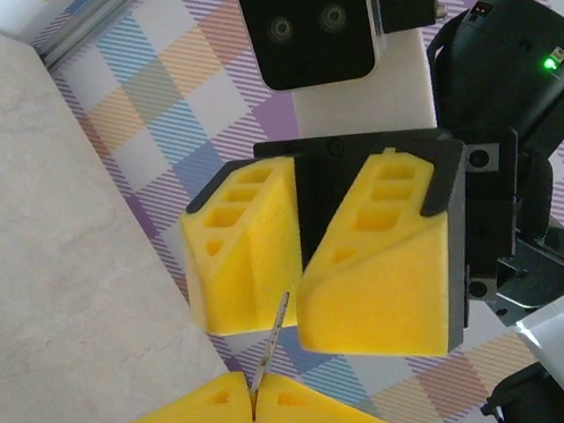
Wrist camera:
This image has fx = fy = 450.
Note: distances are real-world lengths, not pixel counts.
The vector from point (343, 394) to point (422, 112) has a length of seven hundred fourteen millimetres.
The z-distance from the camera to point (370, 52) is one hundred forty-four millimetres.
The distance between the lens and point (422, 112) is one hundred sixty-three millimetres.
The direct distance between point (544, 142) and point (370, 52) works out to one hundred twenty-seven millimetres.
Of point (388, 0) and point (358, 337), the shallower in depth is point (358, 337).
